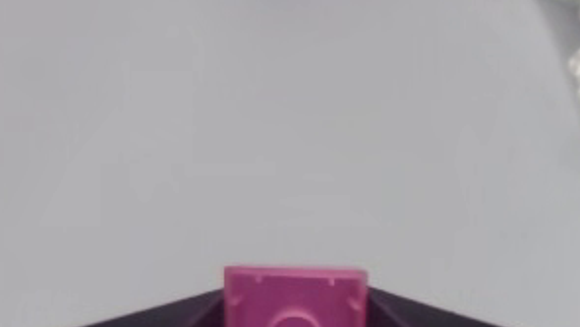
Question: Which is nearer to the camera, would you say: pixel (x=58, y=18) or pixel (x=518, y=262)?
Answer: Pixel (x=518, y=262)

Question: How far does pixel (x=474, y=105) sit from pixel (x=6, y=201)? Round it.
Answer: 24 cm

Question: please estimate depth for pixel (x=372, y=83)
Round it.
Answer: 21 cm

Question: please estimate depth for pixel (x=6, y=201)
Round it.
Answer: 20 cm

